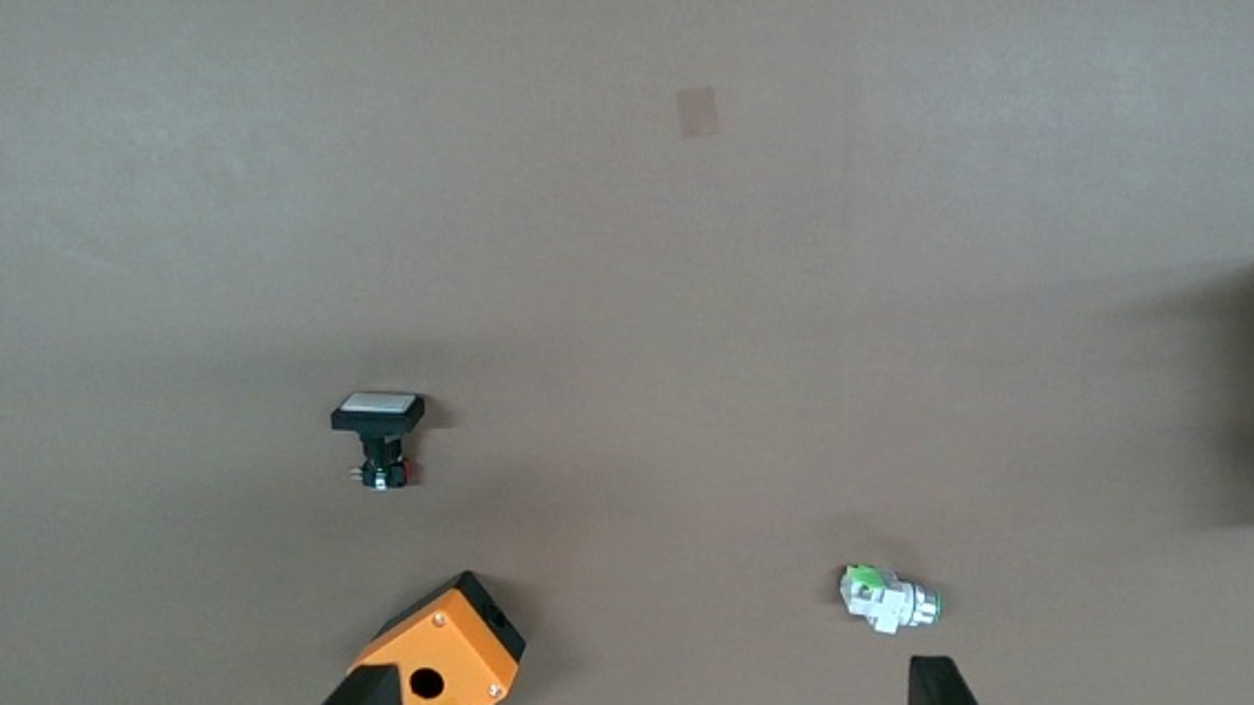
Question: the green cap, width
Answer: I'd say 3.7 centimeters.

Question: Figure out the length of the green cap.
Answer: 6.9 centimeters, roughly.

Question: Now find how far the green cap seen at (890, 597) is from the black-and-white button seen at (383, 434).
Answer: That's roughly 34.1 centimeters.

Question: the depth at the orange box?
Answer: It's 52.8 centimeters away.

